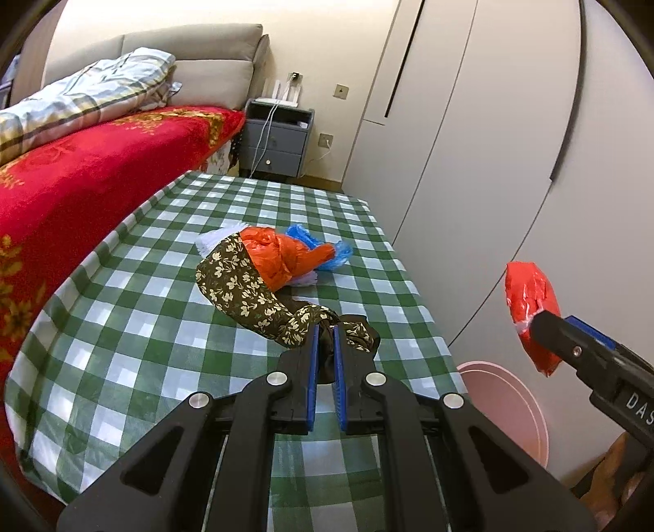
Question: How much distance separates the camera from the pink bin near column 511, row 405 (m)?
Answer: 0.300 meters.

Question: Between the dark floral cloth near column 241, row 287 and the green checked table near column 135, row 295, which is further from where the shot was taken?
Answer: The green checked table.

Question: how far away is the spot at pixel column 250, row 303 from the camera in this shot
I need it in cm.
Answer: 12.6 centimeters.

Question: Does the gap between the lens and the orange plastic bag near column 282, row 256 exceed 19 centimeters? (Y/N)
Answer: Y.

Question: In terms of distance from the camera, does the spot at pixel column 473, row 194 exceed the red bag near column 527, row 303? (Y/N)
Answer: Y.

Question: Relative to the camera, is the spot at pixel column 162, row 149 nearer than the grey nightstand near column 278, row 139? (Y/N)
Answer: Y.

